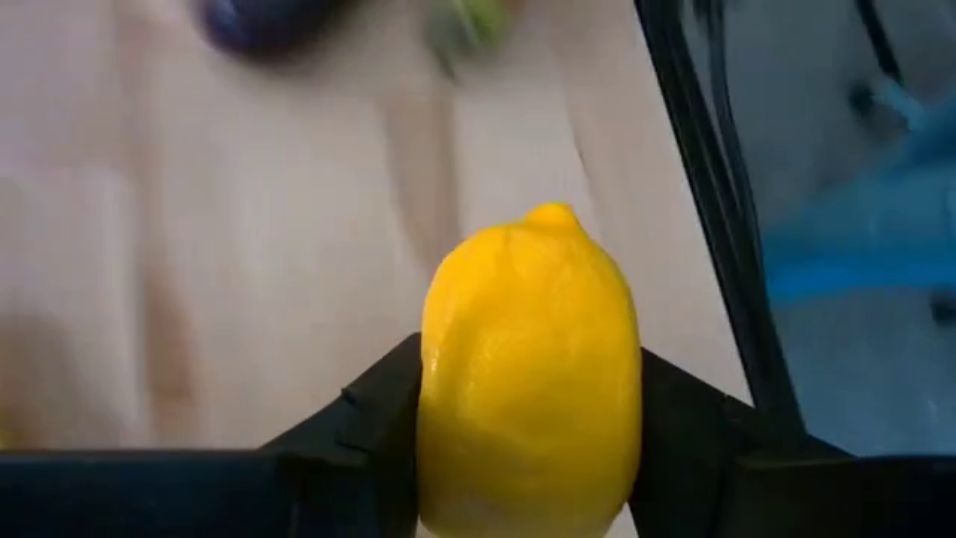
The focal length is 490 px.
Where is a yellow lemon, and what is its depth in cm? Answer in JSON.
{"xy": [532, 372], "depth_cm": 7.7}
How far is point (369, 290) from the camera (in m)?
0.185
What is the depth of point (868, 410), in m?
1.151
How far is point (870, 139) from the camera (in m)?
1.315
